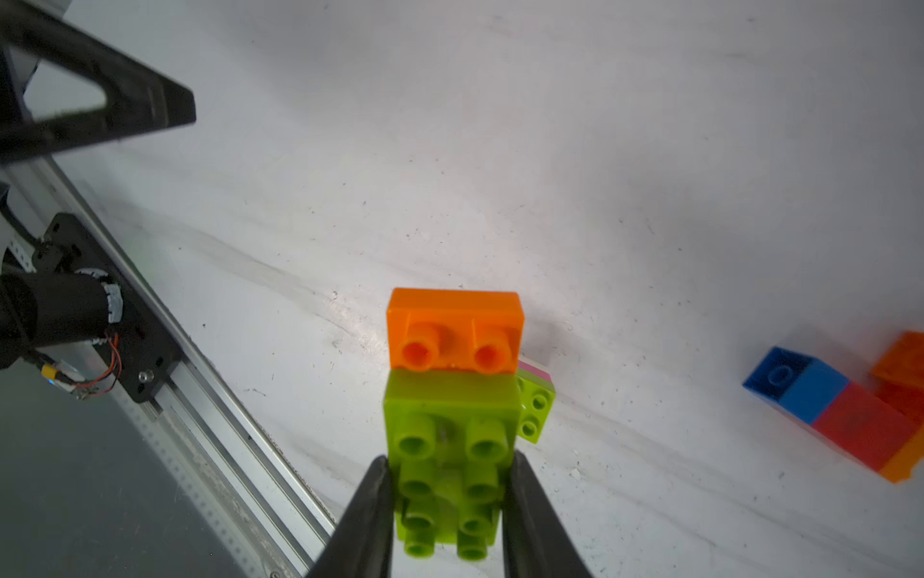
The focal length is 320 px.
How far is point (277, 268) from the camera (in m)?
0.288
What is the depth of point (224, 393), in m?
0.303
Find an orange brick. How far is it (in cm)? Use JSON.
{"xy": [455, 320], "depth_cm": 7.9}
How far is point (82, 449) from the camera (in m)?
0.340
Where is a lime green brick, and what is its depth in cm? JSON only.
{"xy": [450, 425], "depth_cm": 8.0}
